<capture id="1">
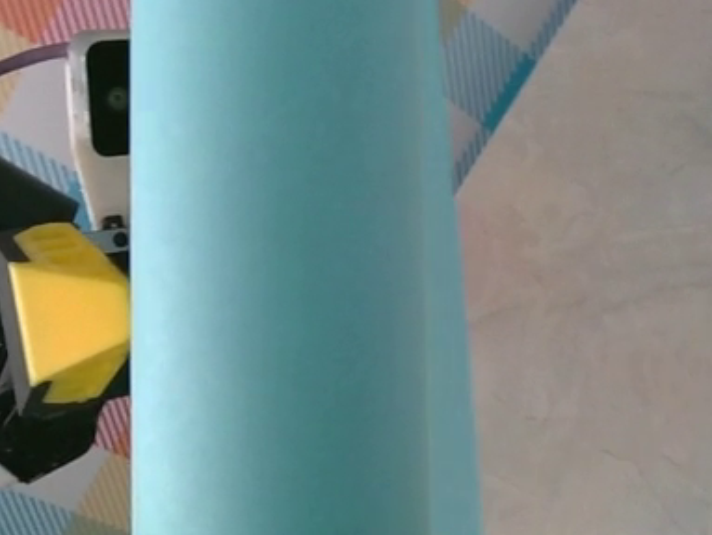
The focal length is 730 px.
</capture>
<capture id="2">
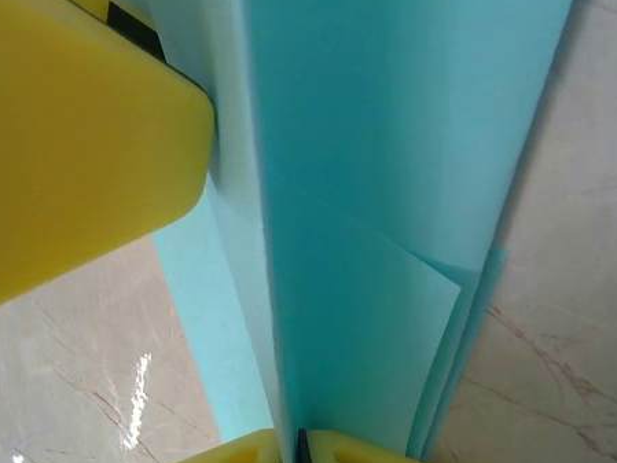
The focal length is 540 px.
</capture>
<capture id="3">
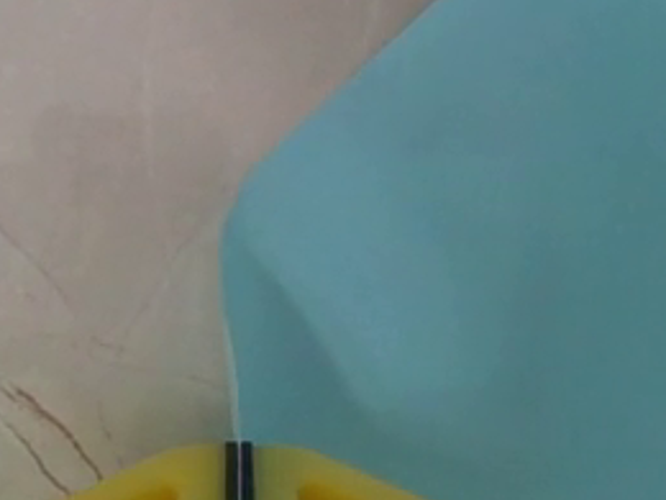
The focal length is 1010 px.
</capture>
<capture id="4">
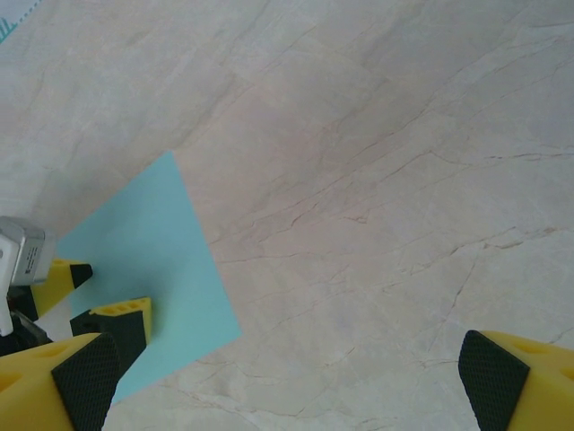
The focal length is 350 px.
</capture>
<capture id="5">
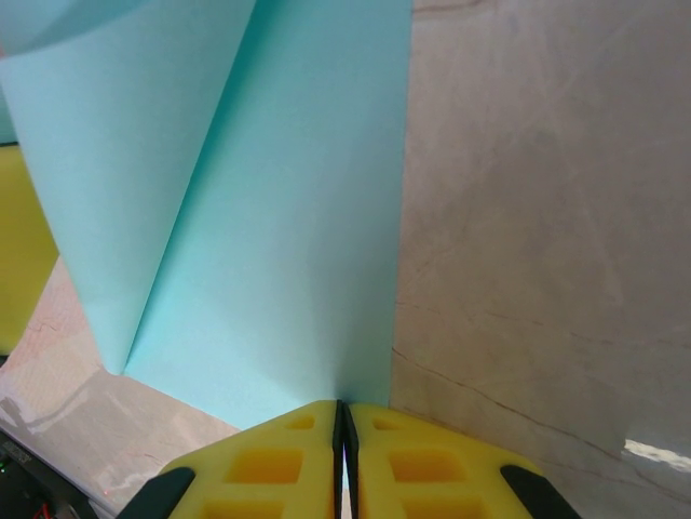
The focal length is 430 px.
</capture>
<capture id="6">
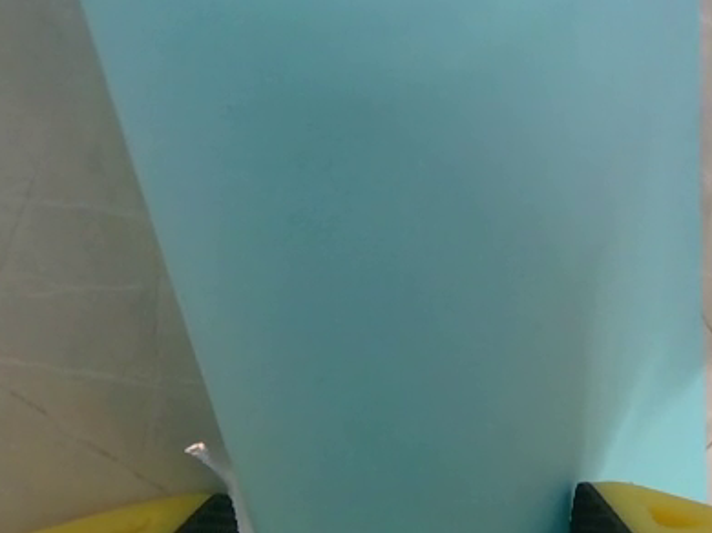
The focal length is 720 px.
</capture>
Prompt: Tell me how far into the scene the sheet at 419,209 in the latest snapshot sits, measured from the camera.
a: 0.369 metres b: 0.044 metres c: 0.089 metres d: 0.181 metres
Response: c

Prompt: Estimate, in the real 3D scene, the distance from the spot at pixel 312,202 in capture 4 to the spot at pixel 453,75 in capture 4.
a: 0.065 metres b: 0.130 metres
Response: b

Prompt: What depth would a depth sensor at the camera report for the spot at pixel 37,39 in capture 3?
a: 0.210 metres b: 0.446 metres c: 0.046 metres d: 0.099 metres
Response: d

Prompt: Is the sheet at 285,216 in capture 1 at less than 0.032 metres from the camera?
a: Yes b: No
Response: b

